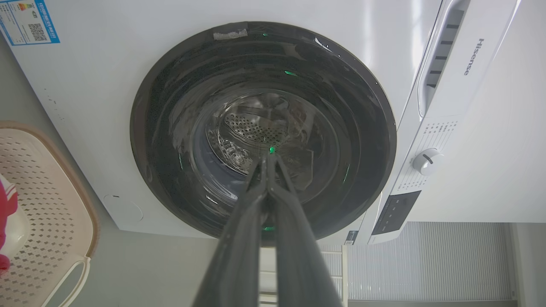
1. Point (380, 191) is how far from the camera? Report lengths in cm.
about 42.2 cm
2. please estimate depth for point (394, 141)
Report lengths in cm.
about 37.2 cm
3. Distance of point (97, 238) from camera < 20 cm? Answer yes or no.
no
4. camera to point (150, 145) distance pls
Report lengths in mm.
about 400 mm
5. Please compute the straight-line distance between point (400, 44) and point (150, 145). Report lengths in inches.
about 18.5 in
